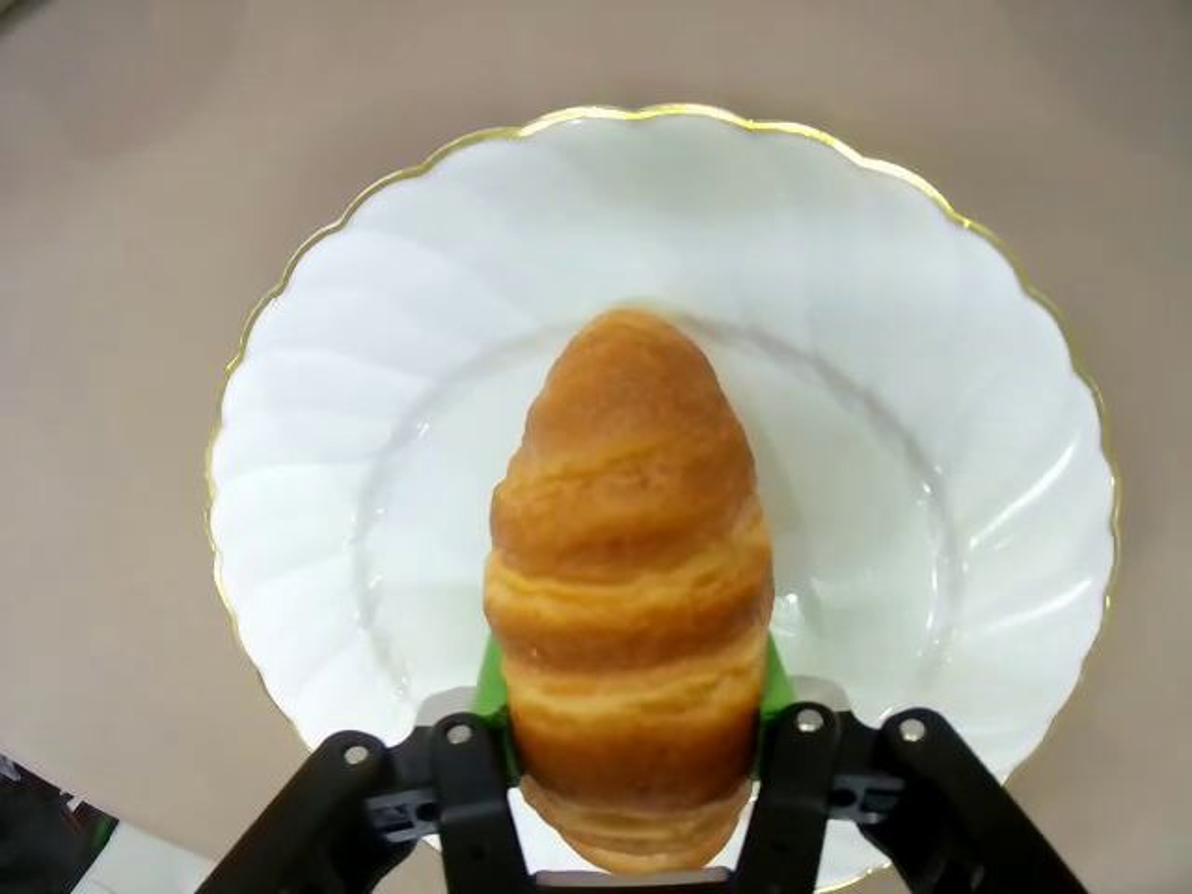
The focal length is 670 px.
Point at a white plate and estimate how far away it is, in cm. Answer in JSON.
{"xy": [932, 334], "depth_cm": 10.6}
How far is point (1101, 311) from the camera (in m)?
0.11
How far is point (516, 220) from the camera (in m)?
0.11
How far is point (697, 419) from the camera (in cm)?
10.1
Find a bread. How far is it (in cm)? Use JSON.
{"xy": [630, 578], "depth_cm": 9.9}
